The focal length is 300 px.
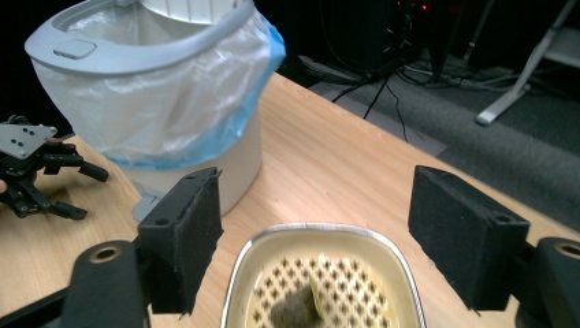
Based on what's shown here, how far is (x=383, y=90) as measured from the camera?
1.79 metres

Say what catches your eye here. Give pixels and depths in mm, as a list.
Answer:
- tub (322, 228): 262 mm
- bin (171, 103): 253 mm

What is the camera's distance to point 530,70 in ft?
5.15

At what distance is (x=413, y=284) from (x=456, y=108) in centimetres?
170.6

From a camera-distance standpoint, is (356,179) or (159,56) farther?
(356,179)

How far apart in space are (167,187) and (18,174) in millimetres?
212

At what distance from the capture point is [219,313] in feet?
1.10

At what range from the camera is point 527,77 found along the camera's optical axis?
1608 mm

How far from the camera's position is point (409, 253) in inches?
14.90

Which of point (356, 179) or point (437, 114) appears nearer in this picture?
point (356, 179)

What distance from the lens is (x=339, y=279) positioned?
10.03 inches

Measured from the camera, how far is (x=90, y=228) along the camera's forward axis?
416 millimetres

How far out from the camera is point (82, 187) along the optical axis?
46.9 centimetres

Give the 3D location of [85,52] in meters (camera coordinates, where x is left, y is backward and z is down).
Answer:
(0.166, -0.240, -0.091)

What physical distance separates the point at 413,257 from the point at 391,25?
1.69 metres

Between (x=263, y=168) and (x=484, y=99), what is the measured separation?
1.74 metres

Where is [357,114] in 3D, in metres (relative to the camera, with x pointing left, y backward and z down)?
(-0.376, -1.641, -0.274)

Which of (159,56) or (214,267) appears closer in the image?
(159,56)
